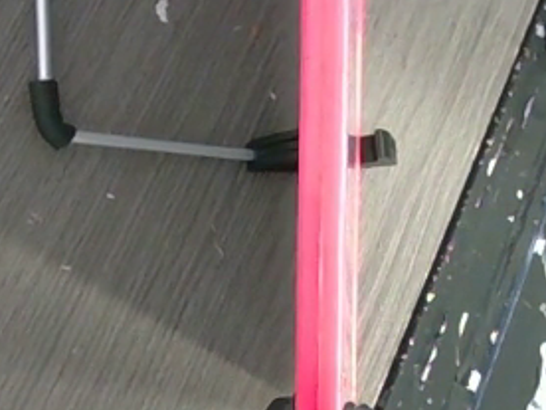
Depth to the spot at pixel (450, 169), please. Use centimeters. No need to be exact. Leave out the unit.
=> 47
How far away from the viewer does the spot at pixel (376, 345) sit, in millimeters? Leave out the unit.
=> 431
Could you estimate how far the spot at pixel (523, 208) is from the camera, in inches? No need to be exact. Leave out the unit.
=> 20
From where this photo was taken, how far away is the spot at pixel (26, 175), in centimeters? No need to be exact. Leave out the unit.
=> 34
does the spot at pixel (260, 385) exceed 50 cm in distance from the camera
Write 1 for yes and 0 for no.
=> 0
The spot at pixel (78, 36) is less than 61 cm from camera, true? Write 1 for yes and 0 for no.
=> 1
